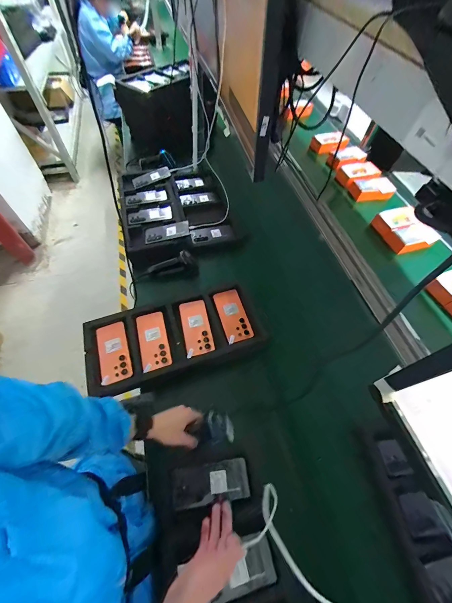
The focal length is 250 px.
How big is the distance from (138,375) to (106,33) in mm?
2057

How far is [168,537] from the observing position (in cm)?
49.0

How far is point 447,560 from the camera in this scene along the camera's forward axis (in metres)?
0.51

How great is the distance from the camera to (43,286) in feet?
6.05

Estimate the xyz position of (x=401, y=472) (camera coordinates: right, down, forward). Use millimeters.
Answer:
(434, 422, 618)

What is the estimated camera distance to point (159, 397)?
0.64 meters

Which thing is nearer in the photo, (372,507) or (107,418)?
(107,418)

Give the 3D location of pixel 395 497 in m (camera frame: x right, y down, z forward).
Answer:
(0.414, 0.480, 0.613)

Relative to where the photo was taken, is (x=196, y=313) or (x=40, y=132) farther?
(x=40, y=132)

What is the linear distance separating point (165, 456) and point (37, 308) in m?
1.80

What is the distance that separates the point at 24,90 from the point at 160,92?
4.135 ft

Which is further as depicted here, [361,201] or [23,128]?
[23,128]

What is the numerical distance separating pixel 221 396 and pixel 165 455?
19.3 centimetres

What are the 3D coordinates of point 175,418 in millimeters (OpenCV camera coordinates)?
(-107, 249, 533)

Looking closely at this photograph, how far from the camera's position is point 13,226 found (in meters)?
1.75

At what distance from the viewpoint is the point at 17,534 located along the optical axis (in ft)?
0.80

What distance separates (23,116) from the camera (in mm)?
1944

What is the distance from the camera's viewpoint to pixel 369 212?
1273 mm

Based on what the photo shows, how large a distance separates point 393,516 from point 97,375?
80.1 centimetres

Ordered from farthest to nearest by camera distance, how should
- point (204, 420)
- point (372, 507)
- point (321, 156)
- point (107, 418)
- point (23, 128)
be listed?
1. point (23, 128)
2. point (321, 156)
3. point (372, 507)
4. point (204, 420)
5. point (107, 418)

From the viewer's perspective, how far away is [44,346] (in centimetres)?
189.1

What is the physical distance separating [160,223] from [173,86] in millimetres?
855

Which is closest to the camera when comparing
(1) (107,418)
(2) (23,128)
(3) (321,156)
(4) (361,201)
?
(1) (107,418)
